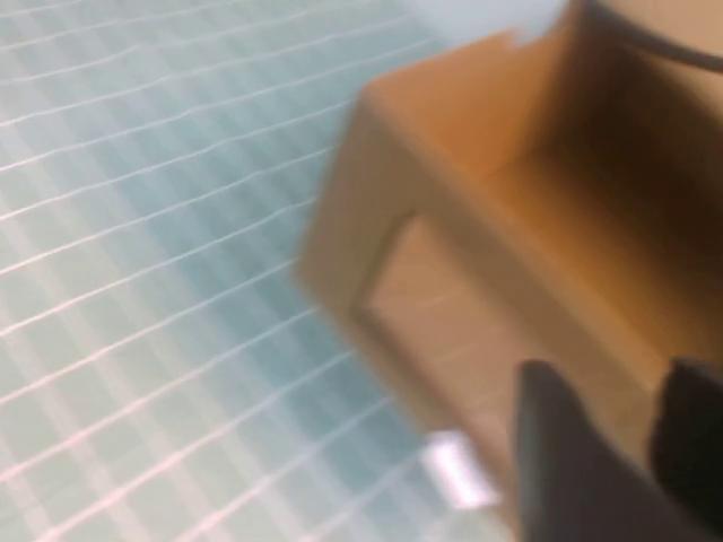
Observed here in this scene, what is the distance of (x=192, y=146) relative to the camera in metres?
0.606

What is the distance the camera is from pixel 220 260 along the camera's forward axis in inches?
21.43

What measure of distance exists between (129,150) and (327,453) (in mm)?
306

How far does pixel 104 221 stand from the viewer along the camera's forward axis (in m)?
0.533

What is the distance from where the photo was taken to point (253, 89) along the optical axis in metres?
0.674

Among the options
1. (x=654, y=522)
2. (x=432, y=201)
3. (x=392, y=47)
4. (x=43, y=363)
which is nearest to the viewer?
(x=654, y=522)

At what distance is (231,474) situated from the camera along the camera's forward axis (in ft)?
1.480

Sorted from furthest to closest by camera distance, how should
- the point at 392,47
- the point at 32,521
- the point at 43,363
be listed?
1. the point at 392,47
2. the point at 43,363
3. the point at 32,521

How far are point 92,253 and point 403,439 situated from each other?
270mm

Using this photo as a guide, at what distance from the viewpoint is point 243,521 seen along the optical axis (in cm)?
43.6

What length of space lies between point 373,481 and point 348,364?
0.305 ft

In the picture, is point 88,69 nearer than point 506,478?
No

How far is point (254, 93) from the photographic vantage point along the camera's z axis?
67.1cm

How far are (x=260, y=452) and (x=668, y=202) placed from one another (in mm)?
351

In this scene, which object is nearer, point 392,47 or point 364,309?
point 364,309

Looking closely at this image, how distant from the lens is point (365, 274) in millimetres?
317

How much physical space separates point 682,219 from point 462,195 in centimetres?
33.1

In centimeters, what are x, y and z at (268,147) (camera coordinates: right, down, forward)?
(-7.8, -12.2, 63.1)

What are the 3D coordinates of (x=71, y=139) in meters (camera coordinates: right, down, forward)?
(-0.234, -0.116, 0.572)

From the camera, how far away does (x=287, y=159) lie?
0.628 m

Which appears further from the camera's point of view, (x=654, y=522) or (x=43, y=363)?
(x=43, y=363)

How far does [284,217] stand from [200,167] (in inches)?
3.36

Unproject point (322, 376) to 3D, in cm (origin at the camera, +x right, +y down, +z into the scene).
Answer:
(-2.3, 7.4, 51.6)
